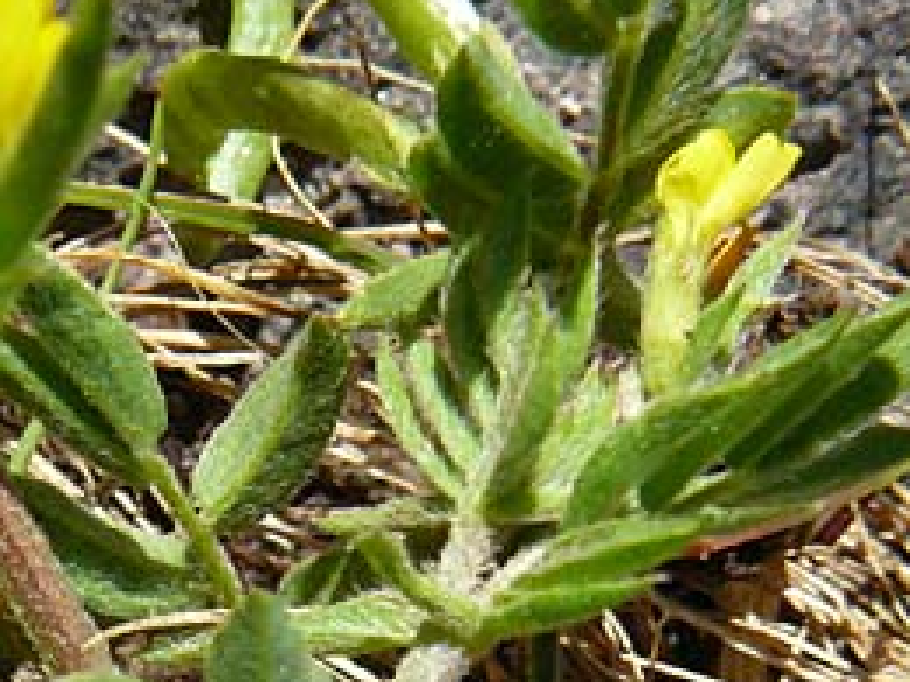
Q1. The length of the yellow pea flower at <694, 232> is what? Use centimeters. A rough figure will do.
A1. 1

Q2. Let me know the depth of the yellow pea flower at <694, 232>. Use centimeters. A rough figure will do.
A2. 15

